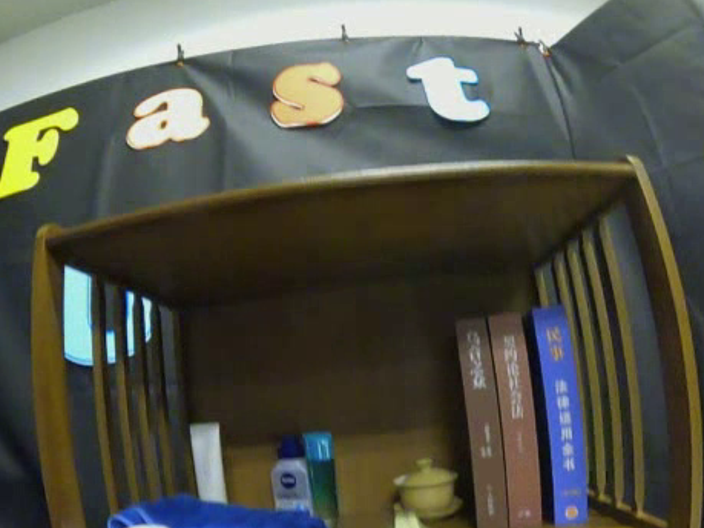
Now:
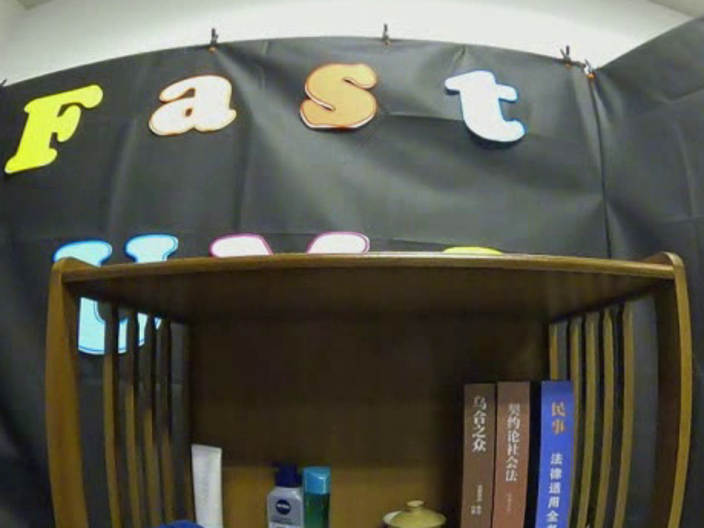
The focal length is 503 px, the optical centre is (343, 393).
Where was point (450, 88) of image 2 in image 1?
[412, 76]
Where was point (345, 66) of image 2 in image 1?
[309, 66]
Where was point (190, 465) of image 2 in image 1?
[190, 448]
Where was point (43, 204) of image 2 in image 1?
[30, 226]
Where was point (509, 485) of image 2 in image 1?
[517, 422]
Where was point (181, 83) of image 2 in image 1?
[153, 98]
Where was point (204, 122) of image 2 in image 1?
[179, 132]
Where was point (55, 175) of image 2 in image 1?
[40, 198]
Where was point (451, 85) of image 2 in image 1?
[413, 73]
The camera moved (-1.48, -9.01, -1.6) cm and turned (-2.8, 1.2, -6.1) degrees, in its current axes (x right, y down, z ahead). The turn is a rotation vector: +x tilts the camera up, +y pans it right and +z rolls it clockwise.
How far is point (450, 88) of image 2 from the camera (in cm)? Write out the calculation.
In image 1: (412, 76)
Lens distortion: too large to triangulate
Depth ≈ 109.1 cm
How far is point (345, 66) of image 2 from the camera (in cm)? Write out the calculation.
In image 1: (309, 66)
Lens distortion: too large to triangulate
Depth ≈ 109.5 cm
